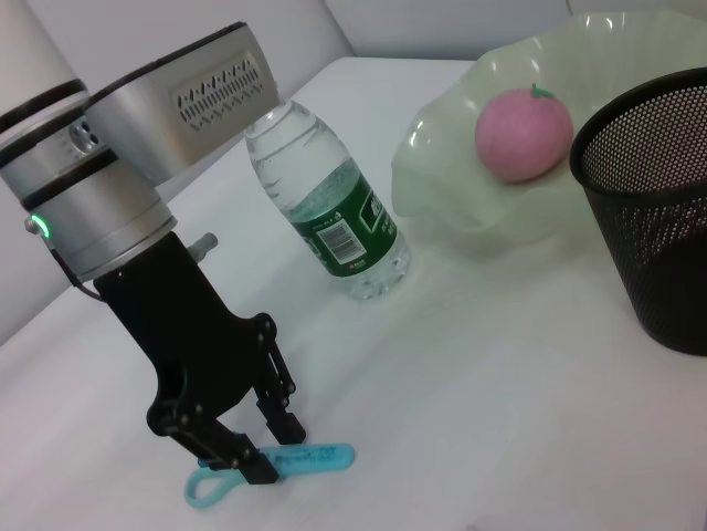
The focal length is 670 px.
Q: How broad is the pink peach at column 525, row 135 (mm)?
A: I'd say 65 mm.
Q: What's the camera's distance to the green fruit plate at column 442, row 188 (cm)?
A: I'd say 48.9 cm.
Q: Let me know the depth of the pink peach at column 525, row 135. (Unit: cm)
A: Looks like 44.4 cm.
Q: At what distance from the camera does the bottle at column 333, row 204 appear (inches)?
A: Approximately 16.8 in.
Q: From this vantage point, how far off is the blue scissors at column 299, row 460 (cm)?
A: 39.1 cm or so.
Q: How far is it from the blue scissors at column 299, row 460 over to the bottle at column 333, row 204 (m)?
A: I'd say 0.158 m.
